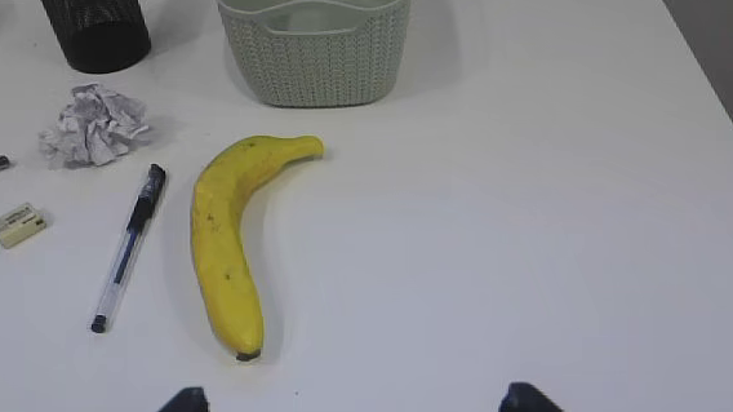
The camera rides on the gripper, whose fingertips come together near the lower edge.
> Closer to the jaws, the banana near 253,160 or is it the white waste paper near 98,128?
banana
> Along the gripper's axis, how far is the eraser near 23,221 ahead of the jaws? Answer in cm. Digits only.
33
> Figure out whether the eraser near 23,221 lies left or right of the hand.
left
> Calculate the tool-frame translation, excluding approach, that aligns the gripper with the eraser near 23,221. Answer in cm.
left 23, down 8
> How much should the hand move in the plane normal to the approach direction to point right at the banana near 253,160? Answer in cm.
left 6, down 4
